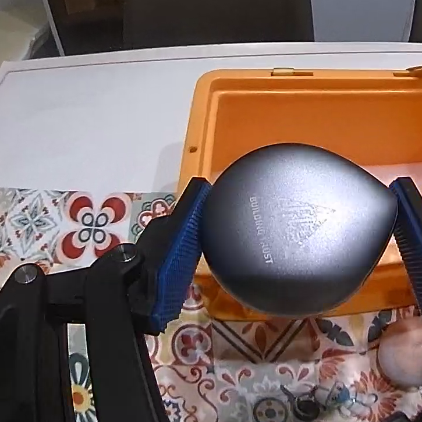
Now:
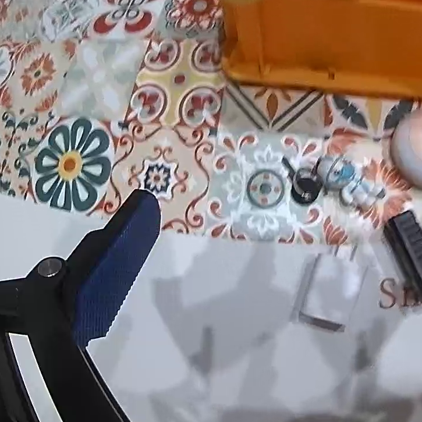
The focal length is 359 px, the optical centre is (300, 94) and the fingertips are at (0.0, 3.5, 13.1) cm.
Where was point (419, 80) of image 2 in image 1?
[396, 291]
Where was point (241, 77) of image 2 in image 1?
[226, 317]
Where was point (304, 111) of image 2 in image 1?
[292, 339]
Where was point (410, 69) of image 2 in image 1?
[386, 283]
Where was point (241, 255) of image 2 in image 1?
out of view
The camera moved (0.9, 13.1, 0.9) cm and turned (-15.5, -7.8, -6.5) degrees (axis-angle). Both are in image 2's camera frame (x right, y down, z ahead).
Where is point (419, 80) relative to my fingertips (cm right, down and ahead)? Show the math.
In image 1: (396, 291)
Lens distortion: too large to triangulate
Estimated depth: about 32.1 cm
Right of the camera: about 11.1 cm
Down from the camera: about -1.3 cm
From the fingertips = (right, down, depth) - fingertips = (11.1, -1.3, 32.1) - (0.0, 3.5, 13.1) = (11.1, -4.8, 19.0) cm
Would the fingertips close on that exact spot? no
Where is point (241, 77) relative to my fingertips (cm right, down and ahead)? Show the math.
In image 1: (226, 317)
Lens distortion: too large to triangulate
Estimated depth: about 31.6 cm
Right of the camera = (x - centre x) * depth / focal length = (241 - 300) * 31.6 / 359 = -5.2 cm
Down from the camera = (y - centre y) * depth / focal length = (77 - 94) * 31.6 / 359 = -1.5 cm
From the fingertips = (right, down, depth) - fingertips = (-5.2, -1.5, 31.6) - (0.0, 3.5, 13.1) = (-5.2, -5.0, 18.5) cm
Would the fingertips close on that exact spot? no
